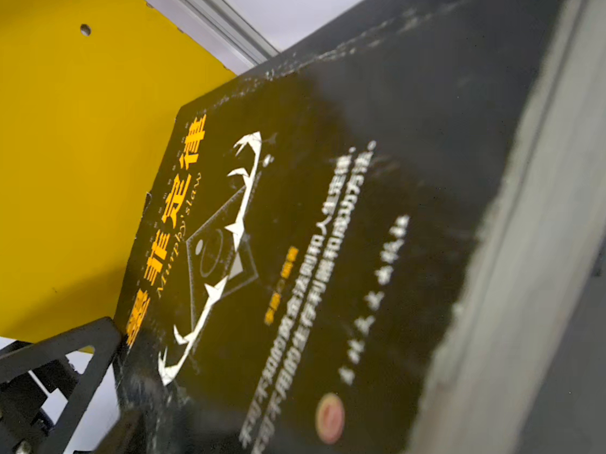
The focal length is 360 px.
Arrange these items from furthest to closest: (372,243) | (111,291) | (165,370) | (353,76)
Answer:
1. (111,291)
2. (165,370)
3. (353,76)
4. (372,243)

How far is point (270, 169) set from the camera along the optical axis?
0.103m

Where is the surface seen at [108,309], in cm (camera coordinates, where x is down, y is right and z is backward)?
(4.8, -12.1, -20.8)

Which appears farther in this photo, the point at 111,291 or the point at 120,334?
the point at 111,291

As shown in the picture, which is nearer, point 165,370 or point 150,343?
point 165,370

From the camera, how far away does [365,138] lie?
2.93 inches

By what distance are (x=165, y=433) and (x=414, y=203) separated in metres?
0.089

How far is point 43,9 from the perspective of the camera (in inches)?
6.62

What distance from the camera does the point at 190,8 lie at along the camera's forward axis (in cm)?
51.0

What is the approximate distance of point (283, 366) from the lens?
0.069 metres

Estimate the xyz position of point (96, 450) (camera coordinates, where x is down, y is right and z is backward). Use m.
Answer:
(0.044, -0.043, -0.069)

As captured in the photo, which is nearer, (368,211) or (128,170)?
(368,211)

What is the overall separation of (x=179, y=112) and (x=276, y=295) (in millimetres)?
186

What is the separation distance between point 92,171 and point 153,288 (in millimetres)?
88

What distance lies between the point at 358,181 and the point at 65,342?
17.5 centimetres

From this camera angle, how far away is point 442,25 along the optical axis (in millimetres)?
68

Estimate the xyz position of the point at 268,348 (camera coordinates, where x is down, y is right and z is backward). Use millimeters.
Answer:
(23, -7, -74)

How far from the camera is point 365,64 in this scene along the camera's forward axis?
8.4cm

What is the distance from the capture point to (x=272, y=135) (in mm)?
110

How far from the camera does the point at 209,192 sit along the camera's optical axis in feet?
0.456

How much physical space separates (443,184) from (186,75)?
0.717 feet

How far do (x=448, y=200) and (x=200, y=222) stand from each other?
0.321 feet

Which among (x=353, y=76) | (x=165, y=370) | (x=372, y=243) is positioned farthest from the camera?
(x=165, y=370)
